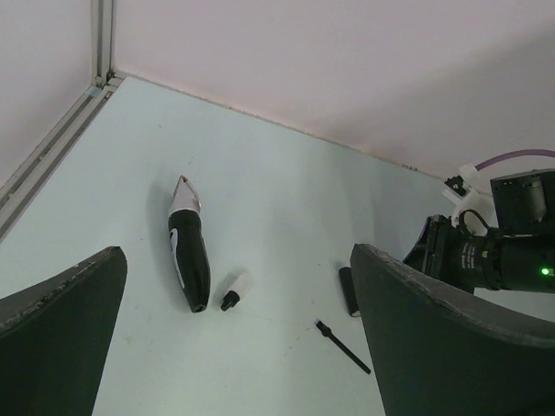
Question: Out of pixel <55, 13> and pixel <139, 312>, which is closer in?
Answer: pixel <139, 312>

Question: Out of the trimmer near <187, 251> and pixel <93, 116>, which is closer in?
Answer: the trimmer near <187, 251>

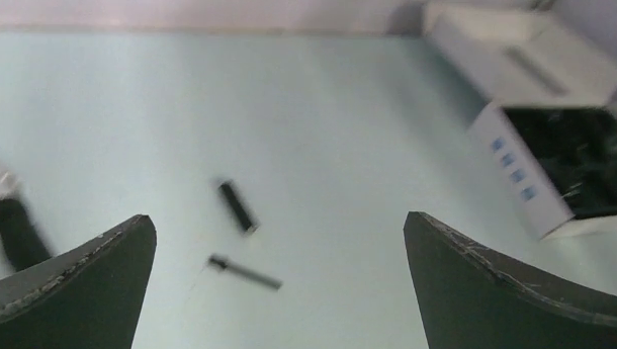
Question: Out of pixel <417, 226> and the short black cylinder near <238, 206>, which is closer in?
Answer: pixel <417, 226>

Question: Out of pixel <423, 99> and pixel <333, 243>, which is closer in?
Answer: pixel <333, 243>

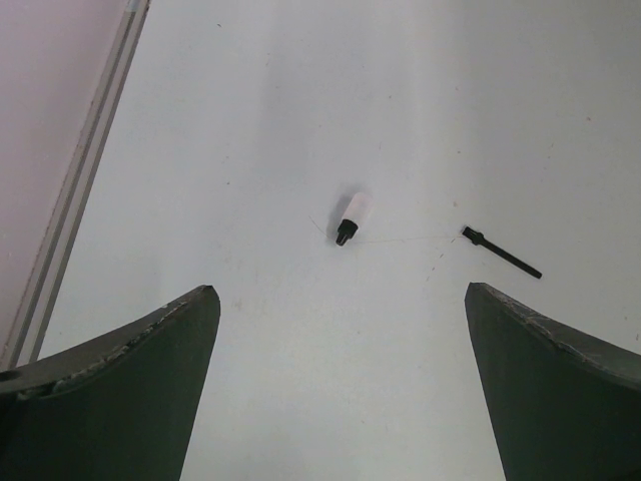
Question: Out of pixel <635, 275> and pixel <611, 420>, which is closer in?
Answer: pixel <611, 420>

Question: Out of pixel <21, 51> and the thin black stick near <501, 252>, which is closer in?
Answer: the thin black stick near <501, 252>

